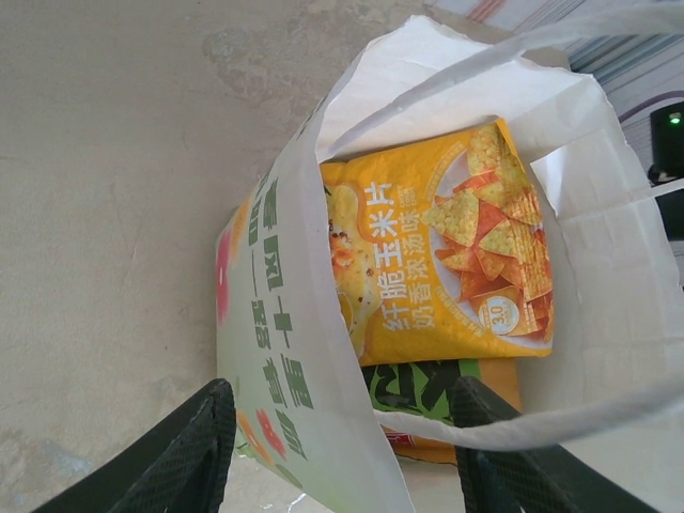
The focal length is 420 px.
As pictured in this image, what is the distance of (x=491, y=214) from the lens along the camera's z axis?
23.2 cm

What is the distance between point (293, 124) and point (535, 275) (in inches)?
11.38

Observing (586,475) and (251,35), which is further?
(251,35)

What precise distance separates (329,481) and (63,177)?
0.967ft

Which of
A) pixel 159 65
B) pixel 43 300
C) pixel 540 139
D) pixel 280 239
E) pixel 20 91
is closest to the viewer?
pixel 280 239

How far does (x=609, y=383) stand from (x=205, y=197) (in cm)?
31.9

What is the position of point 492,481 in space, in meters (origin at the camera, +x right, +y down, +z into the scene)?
(0.028, 0.041, 0.075)

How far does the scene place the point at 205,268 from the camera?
35.0cm

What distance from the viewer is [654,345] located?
20.0cm

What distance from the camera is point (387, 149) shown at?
0.26 meters

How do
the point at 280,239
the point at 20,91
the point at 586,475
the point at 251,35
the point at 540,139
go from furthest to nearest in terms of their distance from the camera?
the point at 251,35 > the point at 20,91 > the point at 540,139 > the point at 280,239 > the point at 586,475

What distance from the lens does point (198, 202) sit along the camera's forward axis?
0.36 meters

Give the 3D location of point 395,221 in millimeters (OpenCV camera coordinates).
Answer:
(35, -19, 250)

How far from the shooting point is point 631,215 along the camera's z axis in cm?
20.8

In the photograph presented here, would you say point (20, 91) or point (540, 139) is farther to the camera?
point (20, 91)

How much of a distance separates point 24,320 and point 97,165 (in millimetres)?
126

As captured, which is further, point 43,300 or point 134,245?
point 134,245

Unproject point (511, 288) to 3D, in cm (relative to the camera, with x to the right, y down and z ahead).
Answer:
(9.5, 1.9, 22.8)

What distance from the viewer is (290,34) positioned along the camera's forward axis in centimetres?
45.0

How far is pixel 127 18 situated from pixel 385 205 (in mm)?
303

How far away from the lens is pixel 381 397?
0.806 feet

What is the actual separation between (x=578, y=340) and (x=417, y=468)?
0.375 feet

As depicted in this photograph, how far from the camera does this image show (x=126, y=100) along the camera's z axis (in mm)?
349
